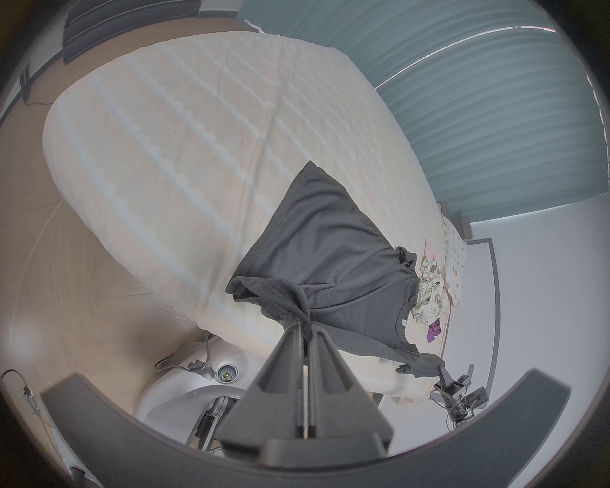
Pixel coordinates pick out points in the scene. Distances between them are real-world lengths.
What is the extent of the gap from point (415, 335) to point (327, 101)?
94.9 centimetres

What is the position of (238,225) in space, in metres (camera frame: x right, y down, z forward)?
(-0.090, -0.026, 0.219)

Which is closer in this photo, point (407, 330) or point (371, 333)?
point (371, 333)

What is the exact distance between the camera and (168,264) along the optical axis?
16.2 cm

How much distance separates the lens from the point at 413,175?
832 millimetres

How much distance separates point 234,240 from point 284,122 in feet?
0.855

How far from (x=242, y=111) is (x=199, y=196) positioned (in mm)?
183

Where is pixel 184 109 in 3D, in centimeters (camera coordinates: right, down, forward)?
(-18.5, -20.8, 17.5)

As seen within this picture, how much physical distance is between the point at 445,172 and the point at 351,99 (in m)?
1.406

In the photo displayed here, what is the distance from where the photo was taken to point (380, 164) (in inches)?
21.02

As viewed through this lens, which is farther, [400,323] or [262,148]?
[400,323]

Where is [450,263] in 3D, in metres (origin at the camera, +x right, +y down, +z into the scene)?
(1.094, 0.145, 0.971)

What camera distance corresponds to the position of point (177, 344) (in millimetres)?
426

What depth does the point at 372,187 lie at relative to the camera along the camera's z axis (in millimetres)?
460

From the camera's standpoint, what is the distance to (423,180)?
1.007 meters

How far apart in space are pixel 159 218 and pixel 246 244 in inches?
4.58

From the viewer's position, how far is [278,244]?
9.56 inches

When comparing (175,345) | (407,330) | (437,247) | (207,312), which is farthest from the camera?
(437,247)

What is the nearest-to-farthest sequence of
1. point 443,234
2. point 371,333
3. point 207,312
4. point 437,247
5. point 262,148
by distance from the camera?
1. point 207,312
2. point 262,148
3. point 371,333
4. point 437,247
5. point 443,234

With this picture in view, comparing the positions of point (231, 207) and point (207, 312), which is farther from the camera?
point (231, 207)

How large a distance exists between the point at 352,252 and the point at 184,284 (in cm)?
29.7

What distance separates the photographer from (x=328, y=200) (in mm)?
315

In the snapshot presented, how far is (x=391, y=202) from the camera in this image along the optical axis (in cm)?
53.3
